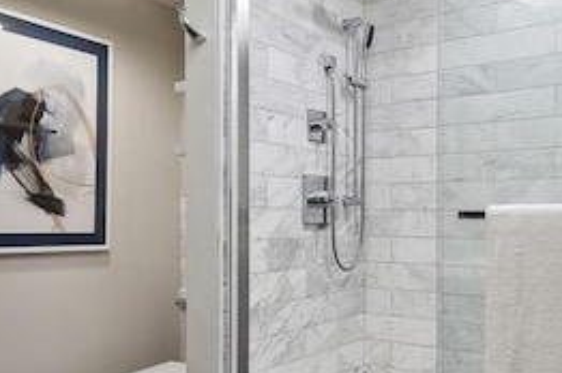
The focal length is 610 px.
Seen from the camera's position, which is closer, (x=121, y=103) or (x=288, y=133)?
(x=288, y=133)

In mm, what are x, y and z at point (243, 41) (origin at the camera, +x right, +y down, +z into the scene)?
(-114, -467, 2013)

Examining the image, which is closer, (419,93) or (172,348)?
(419,93)

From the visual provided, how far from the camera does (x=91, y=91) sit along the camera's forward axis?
111 inches

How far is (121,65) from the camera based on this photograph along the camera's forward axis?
9.69 ft

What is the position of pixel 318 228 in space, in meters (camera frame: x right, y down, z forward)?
(0.16, 0.17, 2.40)

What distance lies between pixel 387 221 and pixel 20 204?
1.52 m

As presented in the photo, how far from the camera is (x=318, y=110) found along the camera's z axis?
95.3 inches

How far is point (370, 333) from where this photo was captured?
8.58 feet

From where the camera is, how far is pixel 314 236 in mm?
2370

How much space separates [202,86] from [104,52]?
1.06 meters

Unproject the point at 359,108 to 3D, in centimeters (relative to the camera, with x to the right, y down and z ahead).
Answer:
(35, -34, 263)

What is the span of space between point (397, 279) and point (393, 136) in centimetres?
62

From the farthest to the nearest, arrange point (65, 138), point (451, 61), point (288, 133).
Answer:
1. point (65, 138)
2. point (288, 133)
3. point (451, 61)

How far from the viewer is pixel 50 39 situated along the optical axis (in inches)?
105

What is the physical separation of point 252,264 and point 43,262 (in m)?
1.09

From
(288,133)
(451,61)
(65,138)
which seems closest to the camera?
(451,61)

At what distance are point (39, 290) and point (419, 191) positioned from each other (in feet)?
5.40

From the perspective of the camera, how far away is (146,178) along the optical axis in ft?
9.98

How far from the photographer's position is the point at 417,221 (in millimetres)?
2516

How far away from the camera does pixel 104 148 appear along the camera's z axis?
2.85 metres

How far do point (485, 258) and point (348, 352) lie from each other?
1.23 m

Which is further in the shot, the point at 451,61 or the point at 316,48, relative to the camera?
the point at 316,48
